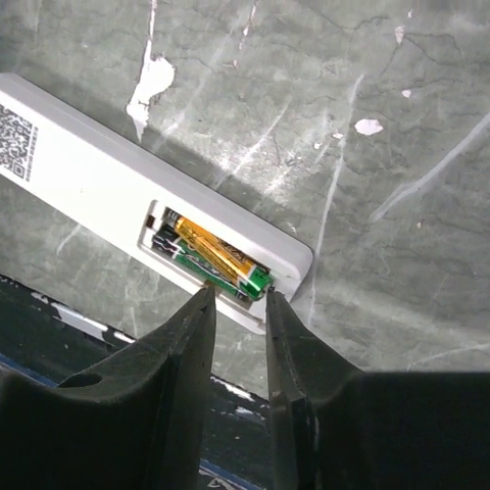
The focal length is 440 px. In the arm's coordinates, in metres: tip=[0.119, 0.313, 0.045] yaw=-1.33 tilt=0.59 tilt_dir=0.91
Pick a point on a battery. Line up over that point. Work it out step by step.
Battery: pixel (234, 264)
Going straight down, the gripper lands at: (256, 277)
Error right in the image ~ -0.008 m
Error up in the image ~ 0.004 m
Image right, in the arm's axes = (cos(yaw), sin(yaw)) = (cos(-1.33), sin(-1.33)) = (0.238, -0.971)
Image up, in the arm's axes = (-sin(yaw), cos(yaw)) = (0.971, 0.238)
Move = error right * image right + error up * image up = -0.008 * (0.238, -0.971) + 0.004 * (0.971, 0.238) = (0.002, 0.009) m
Target = tip + move = (0.119, 0.313) + (0.002, 0.009) = (0.121, 0.322) m
Distance to move = sqrt(0.002**2 + 0.009**2) = 0.009 m
Lined up before moving (within 0.02 m)? 0.009 < 0.02, so yes
